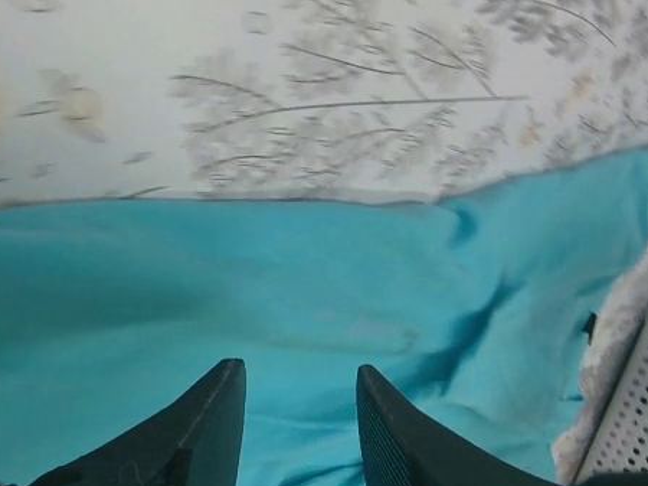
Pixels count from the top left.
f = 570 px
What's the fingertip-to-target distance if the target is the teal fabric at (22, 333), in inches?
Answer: 2.8 in
